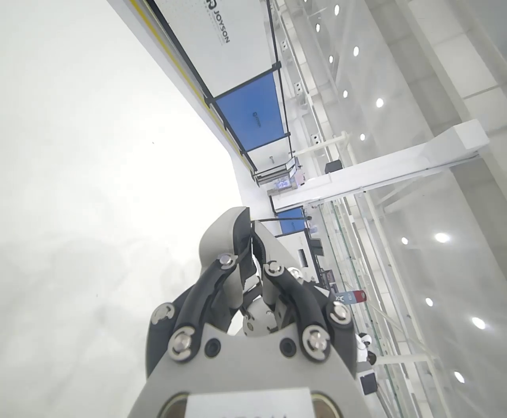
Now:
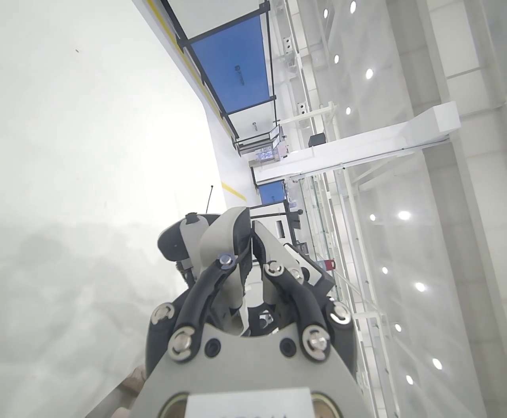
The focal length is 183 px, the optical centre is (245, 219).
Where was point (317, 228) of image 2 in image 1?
[342, 253]
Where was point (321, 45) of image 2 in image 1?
[329, 85]
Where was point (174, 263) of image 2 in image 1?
hidden
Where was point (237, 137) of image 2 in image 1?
[256, 170]
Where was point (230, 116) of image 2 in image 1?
[249, 153]
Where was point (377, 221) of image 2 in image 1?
[410, 244]
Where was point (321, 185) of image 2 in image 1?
[342, 209]
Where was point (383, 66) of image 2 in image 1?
[393, 95]
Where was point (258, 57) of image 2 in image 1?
[272, 102]
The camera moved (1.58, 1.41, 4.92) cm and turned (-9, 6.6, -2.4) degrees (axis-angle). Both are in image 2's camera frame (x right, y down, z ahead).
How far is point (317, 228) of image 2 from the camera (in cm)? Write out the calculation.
In image 1: (342, 253)
Lens distortion: small
With the camera's turn undone = (342, 253) rotated by (9, -6.6, 2.4) degrees = (314, 226)
Parallax in x = 314 - 317 = -3 px, too small to triangulate
Depth ~ 429.9 cm
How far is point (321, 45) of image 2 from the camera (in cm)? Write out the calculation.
In image 1: (329, 85)
Lens distortion: too large to triangulate
Depth ~ 368.0 cm
